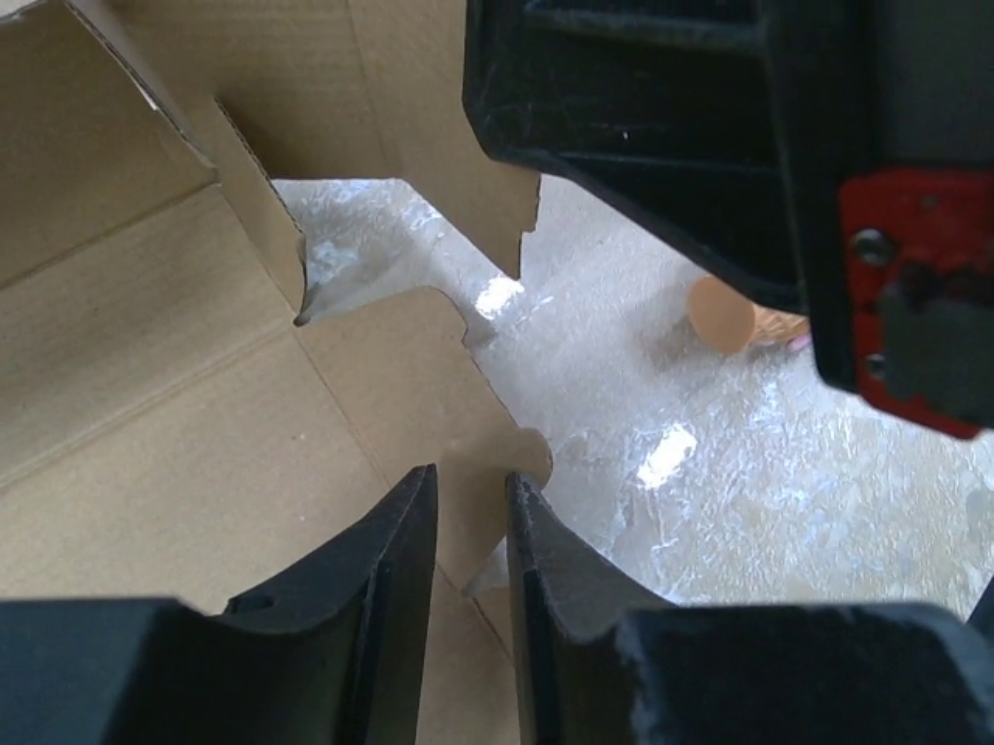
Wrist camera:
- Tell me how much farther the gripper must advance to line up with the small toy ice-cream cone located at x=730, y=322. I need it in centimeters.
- around 3.9 cm
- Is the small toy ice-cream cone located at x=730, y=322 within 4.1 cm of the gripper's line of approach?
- no
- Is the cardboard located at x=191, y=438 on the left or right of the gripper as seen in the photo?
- left
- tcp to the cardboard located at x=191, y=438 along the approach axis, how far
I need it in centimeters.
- around 1.9 cm
